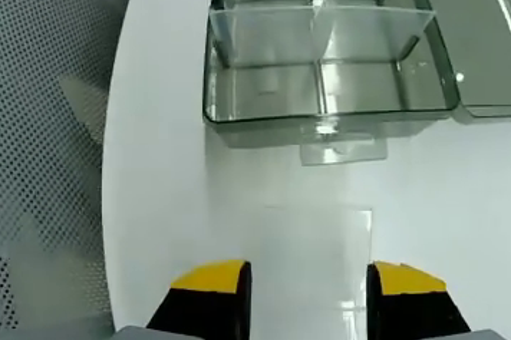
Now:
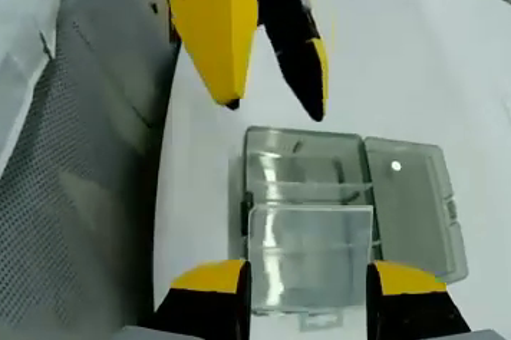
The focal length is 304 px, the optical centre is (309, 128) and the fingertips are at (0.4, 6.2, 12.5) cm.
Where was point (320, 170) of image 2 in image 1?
out of view
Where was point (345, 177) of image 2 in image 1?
out of view
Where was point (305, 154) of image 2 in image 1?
out of view
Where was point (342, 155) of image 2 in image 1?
out of view
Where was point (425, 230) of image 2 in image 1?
[498, 41]
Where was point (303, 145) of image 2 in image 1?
out of view
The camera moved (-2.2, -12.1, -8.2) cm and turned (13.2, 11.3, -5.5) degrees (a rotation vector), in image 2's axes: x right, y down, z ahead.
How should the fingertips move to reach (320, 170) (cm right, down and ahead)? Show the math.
In image 1: out of view, so can't triangulate
Estimated depth ~ 32.2 cm
Right of the camera = (x - centre x) * depth / focal length = (320 - 309) * 32.2 / 304 = 1.2 cm
Down from the camera = (y - centre y) * depth / focal length = (170 - 128) * 32.2 / 304 = 4.4 cm
From the fingertips = (right, down, depth) - fingertips = (1.2, 4.4, 32.2) - (0.4, 6.2, 12.5) = (0.8, -1.8, 19.7) cm
Between the fingers? no
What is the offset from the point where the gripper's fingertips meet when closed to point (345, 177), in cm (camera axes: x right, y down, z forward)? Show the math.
In image 1: out of view, so can't triangulate
Estimated depth ~ 32.1 cm
Right of the camera = (x - centre x) * depth / focal length = (345 - 309) * 32.1 / 304 = 3.8 cm
Down from the camera = (y - centre y) * depth / focal length = (177 - 128) * 32.1 / 304 = 5.2 cm
From the fingertips = (right, down, depth) - fingertips = (3.8, 5.2, 32.1) - (0.4, 6.2, 12.5) = (3.4, -1.0, 19.6) cm
Between the fingers? no
